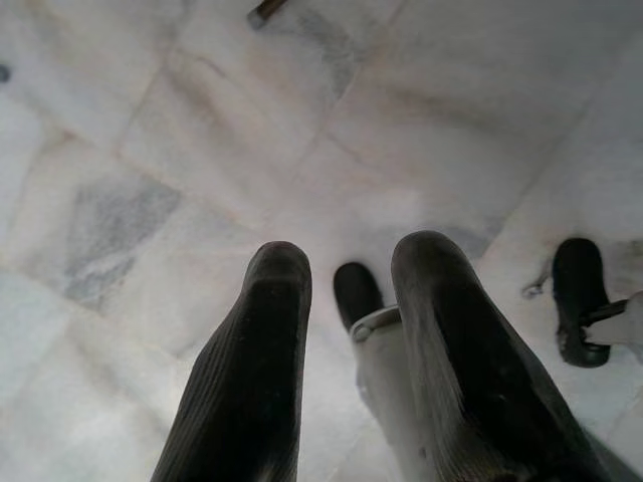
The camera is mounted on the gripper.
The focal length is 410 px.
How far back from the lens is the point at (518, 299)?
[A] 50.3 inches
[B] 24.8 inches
[B]
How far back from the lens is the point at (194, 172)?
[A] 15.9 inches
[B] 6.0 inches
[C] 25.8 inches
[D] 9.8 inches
[C]
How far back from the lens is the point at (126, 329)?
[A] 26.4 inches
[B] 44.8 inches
[A]
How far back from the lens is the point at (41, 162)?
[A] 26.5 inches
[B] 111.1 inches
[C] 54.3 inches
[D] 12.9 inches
[A]
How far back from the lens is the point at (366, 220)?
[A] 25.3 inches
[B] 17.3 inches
[A]
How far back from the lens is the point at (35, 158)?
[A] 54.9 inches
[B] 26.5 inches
[B]
